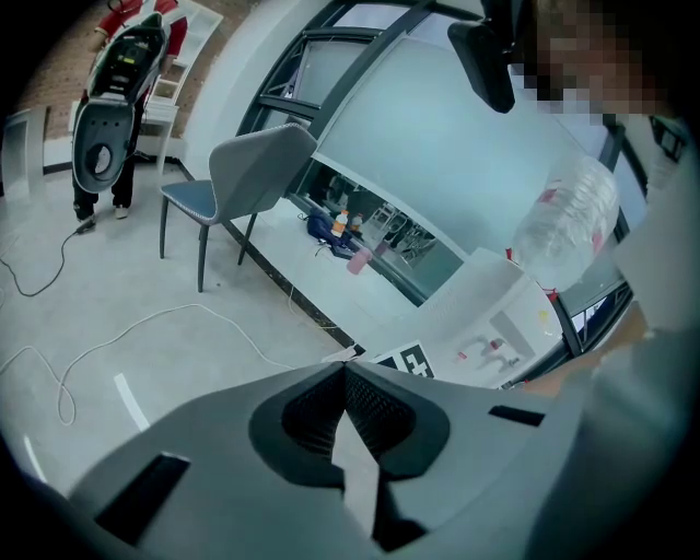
the spot at [433, 260] camera distance ... 1032 mm
deeper of the spot at [299, 322] and the spot at [386, 380] ... The spot at [299, 322]
the spot at [356, 352] observed depth ... 873 mm
